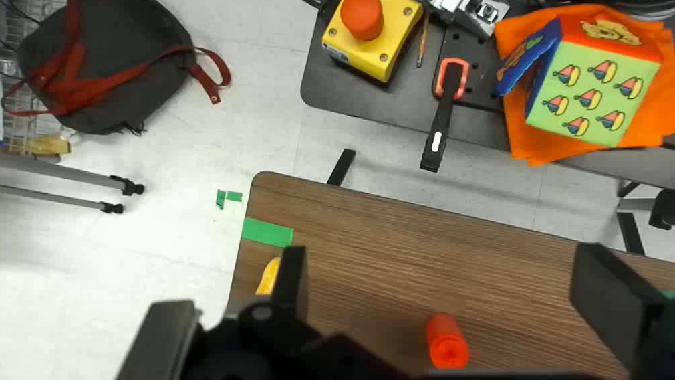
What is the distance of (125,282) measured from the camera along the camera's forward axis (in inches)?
53.89

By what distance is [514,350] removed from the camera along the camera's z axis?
51.0 cm

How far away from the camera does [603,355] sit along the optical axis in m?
0.494

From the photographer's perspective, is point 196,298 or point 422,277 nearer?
point 422,277

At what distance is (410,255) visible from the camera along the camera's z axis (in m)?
0.531

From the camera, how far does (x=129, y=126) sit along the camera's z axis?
1.263m

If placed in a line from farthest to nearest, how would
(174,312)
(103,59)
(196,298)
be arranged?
(196,298)
(103,59)
(174,312)

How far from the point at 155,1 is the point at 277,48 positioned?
0.337m

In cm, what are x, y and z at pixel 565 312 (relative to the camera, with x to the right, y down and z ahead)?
(23.9, 12.9, 50.1)

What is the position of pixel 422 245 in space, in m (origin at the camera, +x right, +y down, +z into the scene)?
(0.093, 0.060, 0.529)

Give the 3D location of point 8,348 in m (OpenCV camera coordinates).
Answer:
(-0.956, 0.463, 1.447)

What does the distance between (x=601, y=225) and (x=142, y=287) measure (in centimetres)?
117.9

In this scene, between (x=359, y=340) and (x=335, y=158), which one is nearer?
(x=359, y=340)

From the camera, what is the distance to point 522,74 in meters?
0.416

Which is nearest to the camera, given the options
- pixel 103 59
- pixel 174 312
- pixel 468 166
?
pixel 174 312

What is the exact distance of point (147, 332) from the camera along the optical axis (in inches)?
4.24

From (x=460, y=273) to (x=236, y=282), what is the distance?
0.257m

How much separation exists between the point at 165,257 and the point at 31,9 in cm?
71.4

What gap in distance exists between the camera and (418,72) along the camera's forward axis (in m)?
0.525

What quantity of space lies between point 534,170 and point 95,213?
115.5 cm

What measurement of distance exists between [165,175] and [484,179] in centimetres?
83.0

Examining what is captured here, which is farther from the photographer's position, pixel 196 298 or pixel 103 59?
pixel 196 298

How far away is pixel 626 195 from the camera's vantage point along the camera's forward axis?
1.087 metres
